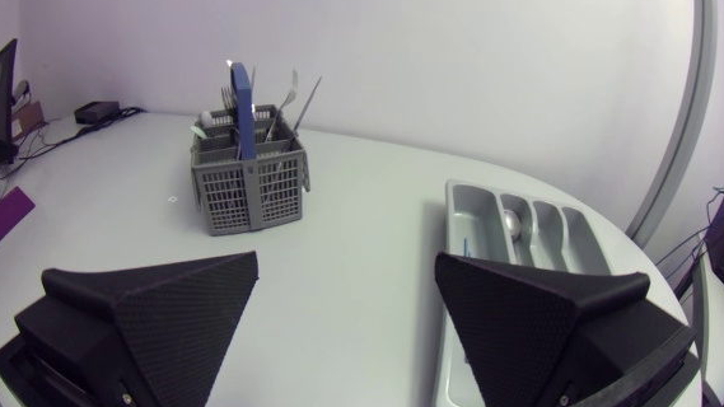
The surface at <116, 269> lies at roughly 29.2cm from the camera.
The distance separating the surface at <463, 78> and the organizer at pixel <453, 227> is roughly 40.6cm.
The camera is separated from the organizer at pixel <453, 227> by 36.9cm.
The surface at <330, 66> and the surface at <309, 380> sit about 64.1cm from each other.
Seen from the camera, the surface at <463, 78> lies at a depth of 59.4cm.
Along the camera's viewing axis, the surface at <330, 66> is 63.8cm out.
